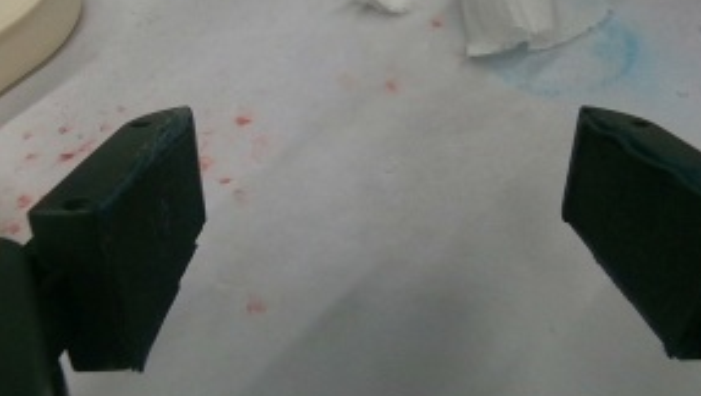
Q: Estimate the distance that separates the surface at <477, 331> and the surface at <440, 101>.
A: 2.6 inches
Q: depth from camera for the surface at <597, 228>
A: 3.8 inches
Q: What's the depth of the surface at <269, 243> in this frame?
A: 5.4 inches
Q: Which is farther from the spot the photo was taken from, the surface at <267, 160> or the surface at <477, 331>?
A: the surface at <267, 160>
